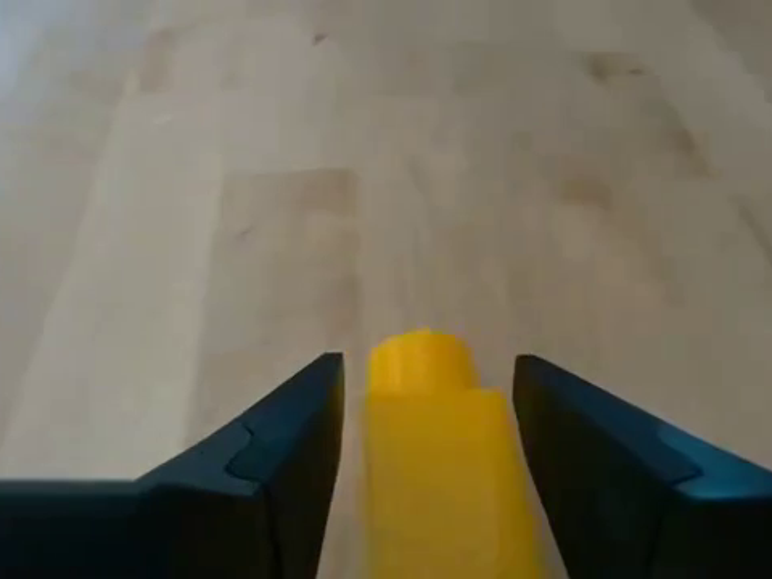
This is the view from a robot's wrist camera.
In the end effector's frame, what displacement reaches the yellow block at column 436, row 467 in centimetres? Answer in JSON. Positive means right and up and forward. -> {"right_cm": 0.1, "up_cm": -1.3, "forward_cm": -1.0}
